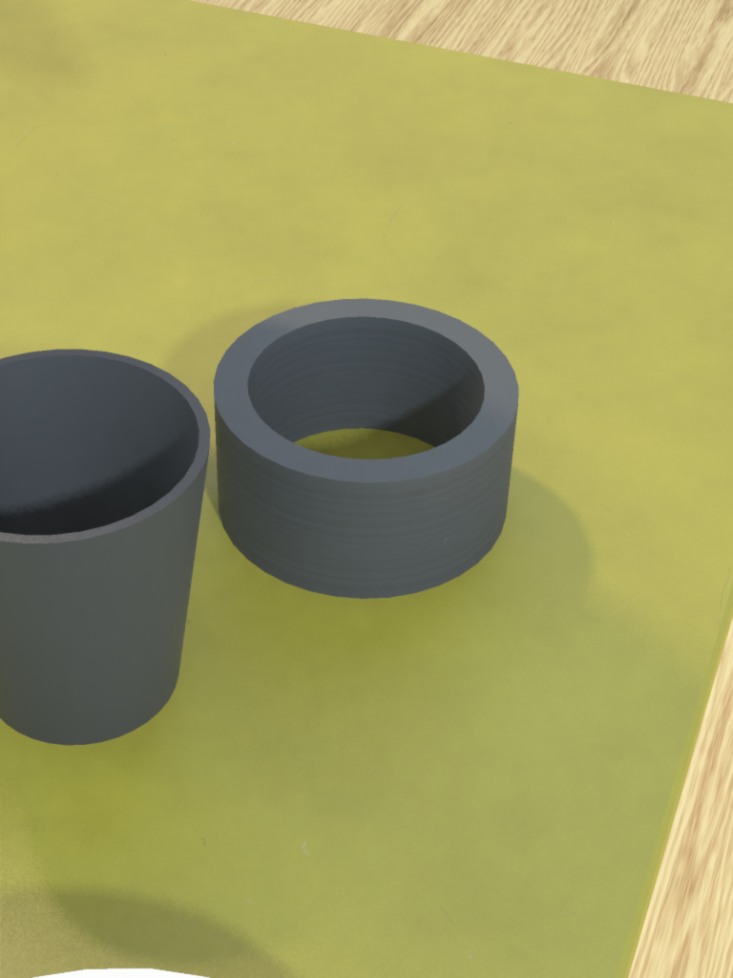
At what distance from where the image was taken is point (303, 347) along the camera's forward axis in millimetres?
567

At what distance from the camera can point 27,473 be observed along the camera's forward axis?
1.611 feet

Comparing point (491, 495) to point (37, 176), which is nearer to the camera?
point (491, 495)

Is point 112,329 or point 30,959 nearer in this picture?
point 30,959

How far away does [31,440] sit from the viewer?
1.596 feet

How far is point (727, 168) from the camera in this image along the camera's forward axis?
29.38 inches

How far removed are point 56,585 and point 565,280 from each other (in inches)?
12.30

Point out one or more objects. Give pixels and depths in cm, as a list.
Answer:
- cup (106, 582): 43.2 cm

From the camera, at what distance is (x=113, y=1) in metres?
0.86

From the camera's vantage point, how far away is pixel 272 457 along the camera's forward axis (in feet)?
1.67

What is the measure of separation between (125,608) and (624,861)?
0.496 feet

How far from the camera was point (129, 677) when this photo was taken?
467 millimetres

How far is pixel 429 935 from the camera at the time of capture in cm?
43.6

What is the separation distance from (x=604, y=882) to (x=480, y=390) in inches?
6.71

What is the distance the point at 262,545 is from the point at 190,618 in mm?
33

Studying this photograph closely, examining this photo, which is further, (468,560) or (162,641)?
(468,560)

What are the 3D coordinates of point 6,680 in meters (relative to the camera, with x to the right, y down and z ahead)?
(-0.100, 0.053, 0.465)

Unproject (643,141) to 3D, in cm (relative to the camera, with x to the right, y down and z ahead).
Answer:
(12.6, -15.8, 76.3)
